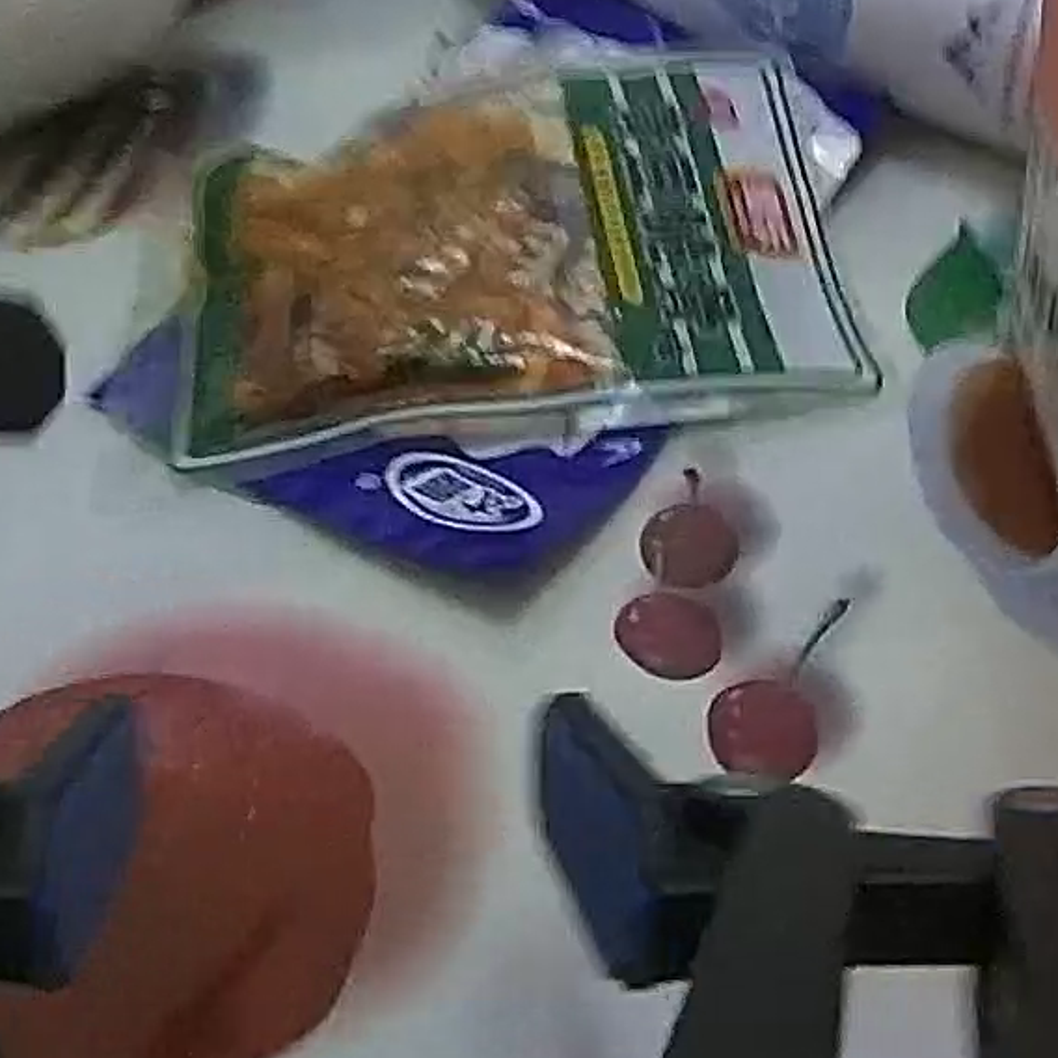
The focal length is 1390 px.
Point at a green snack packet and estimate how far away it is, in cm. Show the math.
Location: (606, 246)
Opposite edges: (192, 284), (820, 221)
Apparent span = √((820 - 192)² + (284 - 221)²) = 631 px
Physical span ≈ 14.0 cm
Distance from the camera = focal length × physical span / apparent span = 1390 × 14.0 / 631 = 30.8 cm
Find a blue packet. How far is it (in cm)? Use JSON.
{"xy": [420, 498], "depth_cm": 25.9}
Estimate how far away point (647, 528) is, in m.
0.25
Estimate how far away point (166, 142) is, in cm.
37.7
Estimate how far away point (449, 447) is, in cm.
26.8
